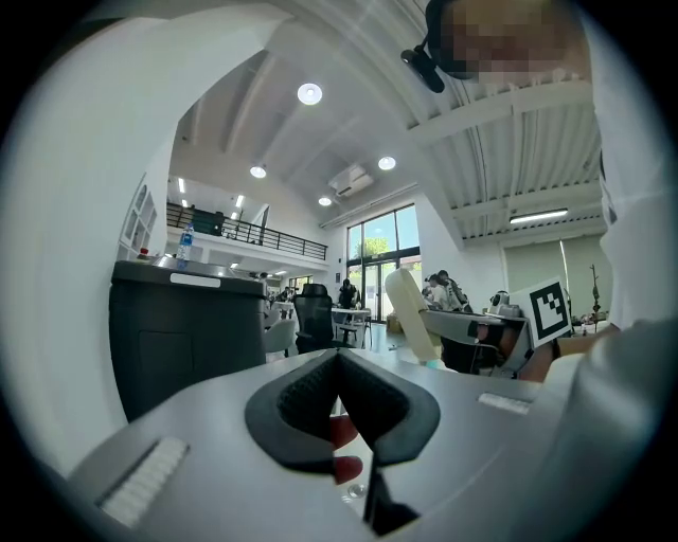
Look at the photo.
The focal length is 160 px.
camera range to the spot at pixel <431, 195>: 1.918 m
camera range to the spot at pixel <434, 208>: 2.196 m
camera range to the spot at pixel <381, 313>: 5.716 m
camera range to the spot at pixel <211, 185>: 4.252 m
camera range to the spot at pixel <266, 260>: 5.980 m
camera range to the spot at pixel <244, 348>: 0.448 m
